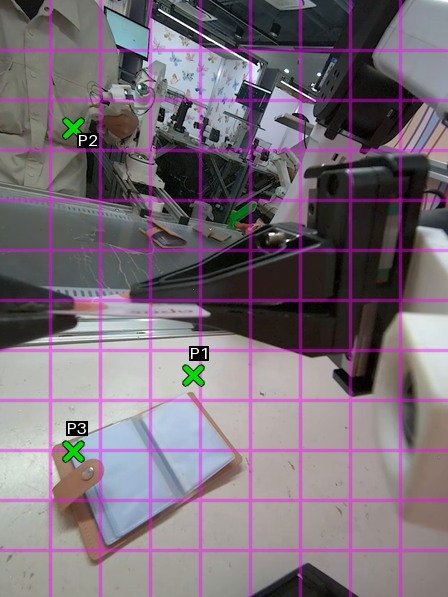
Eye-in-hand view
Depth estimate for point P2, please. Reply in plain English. Roughly 33.9 inches.
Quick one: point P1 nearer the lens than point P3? nope
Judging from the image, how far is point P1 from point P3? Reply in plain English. Roughly 6.9 inches.
